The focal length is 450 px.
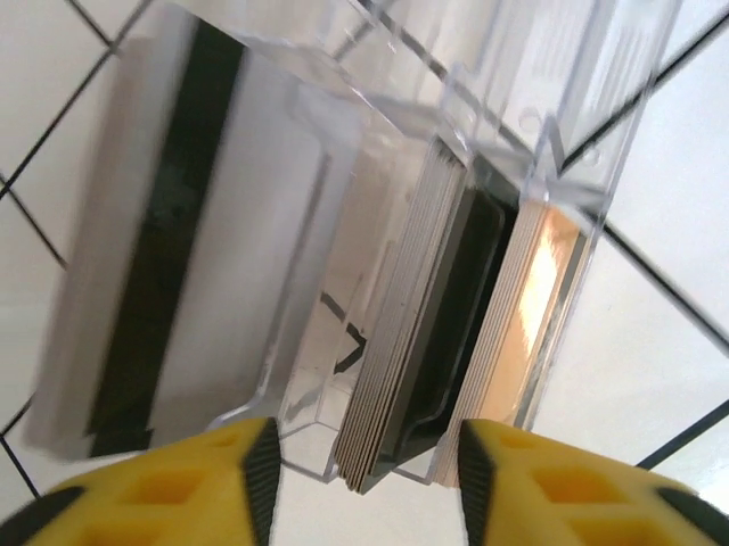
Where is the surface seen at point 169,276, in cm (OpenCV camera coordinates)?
(-4.0, 0.0, 9.4)

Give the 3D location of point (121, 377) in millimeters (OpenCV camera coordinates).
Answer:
(-50, 21, 93)

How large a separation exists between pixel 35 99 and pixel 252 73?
221 mm

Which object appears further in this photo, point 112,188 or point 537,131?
point 537,131

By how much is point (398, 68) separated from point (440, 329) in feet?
0.397

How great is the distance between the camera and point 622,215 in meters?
0.164

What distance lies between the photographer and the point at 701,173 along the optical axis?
0.157 meters

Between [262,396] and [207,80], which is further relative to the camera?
[262,396]

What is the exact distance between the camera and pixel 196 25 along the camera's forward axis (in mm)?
84

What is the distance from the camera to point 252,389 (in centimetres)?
11.3

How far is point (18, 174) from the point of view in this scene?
9.75 inches

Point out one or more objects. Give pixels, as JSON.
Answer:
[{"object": "clear box", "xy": [547, 91]}]

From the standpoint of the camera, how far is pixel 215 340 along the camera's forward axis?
0.105 m

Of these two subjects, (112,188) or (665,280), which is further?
(665,280)

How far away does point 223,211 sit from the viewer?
9.8 cm

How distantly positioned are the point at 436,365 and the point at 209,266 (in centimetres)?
6.5

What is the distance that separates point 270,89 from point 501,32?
0.119 metres

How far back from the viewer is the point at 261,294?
0.109 m
